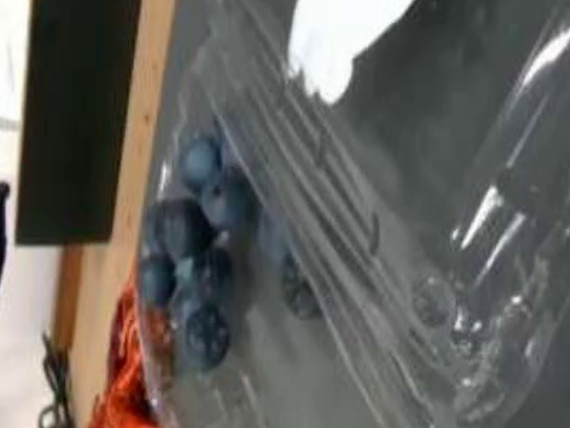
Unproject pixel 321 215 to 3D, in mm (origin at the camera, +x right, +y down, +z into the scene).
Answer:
(12, 0, 236)

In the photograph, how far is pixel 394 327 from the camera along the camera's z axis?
19.8 centimetres

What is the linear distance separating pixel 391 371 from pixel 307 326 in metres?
0.050

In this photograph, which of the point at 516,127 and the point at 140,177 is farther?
the point at 140,177

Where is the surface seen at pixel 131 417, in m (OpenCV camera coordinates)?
(-0.083, 0.082, 0.368)

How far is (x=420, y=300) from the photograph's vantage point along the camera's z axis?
0.189m

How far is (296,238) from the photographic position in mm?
250

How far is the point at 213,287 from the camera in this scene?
0.920 feet

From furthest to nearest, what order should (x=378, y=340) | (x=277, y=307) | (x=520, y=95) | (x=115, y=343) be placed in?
(x=115, y=343)
(x=277, y=307)
(x=378, y=340)
(x=520, y=95)

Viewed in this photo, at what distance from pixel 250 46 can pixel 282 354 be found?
9.8 cm

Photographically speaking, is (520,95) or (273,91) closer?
(520,95)

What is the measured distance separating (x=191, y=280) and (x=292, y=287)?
46 millimetres

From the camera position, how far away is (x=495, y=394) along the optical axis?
0.163m

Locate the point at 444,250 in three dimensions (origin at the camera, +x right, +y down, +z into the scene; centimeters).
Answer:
(4.0, 0.7, 18.0)

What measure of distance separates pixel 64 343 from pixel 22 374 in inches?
3.76

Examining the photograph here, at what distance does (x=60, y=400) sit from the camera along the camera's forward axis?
709 millimetres

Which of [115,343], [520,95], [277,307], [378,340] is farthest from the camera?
[115,343]

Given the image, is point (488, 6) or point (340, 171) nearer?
point (488, 6)

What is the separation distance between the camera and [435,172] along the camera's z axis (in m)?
0.183

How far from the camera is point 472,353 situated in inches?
6.67

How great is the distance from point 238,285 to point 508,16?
164 mm

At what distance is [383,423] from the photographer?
0.203 m

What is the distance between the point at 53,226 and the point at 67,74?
3.88 inches
